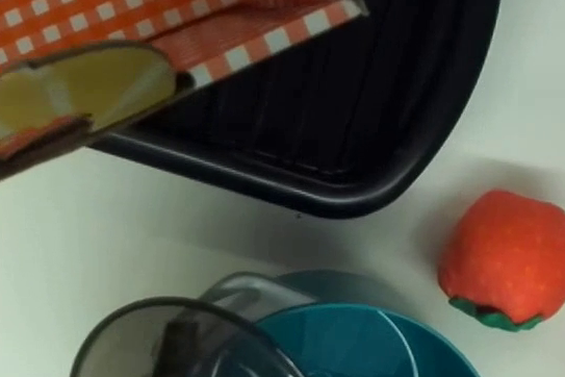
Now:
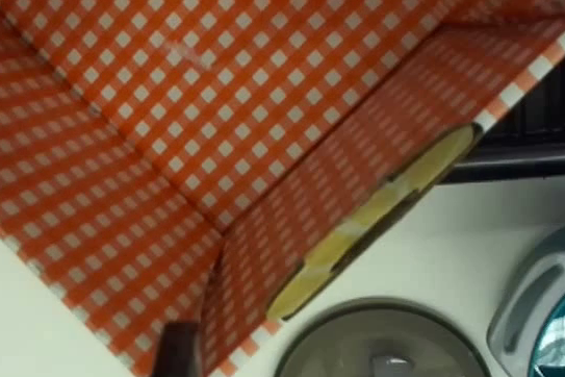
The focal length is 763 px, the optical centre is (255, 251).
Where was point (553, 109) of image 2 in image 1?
[331, 154]
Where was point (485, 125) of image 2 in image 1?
[199, 79]
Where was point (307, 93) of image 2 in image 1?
[72, 16]
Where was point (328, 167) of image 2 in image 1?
hidden
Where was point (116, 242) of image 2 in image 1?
out of view
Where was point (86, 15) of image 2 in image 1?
out of view
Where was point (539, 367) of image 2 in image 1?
out of view
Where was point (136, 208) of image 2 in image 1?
out of view
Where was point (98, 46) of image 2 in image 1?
out of view
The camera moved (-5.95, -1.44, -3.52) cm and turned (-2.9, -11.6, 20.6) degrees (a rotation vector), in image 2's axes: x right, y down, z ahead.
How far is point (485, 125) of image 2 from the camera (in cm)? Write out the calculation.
Same point in image 1: (199, 79)
Lens distortion: small
Corrected for the turn = (199, 79) rotated by (2.9, 11.6, -20.6) degrees = (286, 43)
Parallax in x = 286 - 485 = -199 px
Pixels from centre = 286 - 255 = 31 px
Depth = (focal length · move right - pixels from centre · move ahead) / parallax = (763 · (-5.95) - 31 · (-3.52)) / (-199) = (-4539.85 - (-109.12)) / (-199) = -4430.73 / (-199) = 22.3 cm
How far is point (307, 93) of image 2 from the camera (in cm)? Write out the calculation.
Same point in image 1: (72, 16)
Lens distortion: small
Corrected for the turn = (72, 16) rotated by (2.9, 11.6, -20.6) degrees = (150, 35)
Parallax in x = 150 - 307 = -157 px
Pixels from centre = 150 - 255 = -105 px
Depth = (focal length · move right - pixels from centre · move ahead) / parallax = (763 · (-5.95) - (-105) · (-3.52)) / (-157) = (-4539.85 - 369.6) / (-157) = -4909.45 / (-157) = 31.3 cm
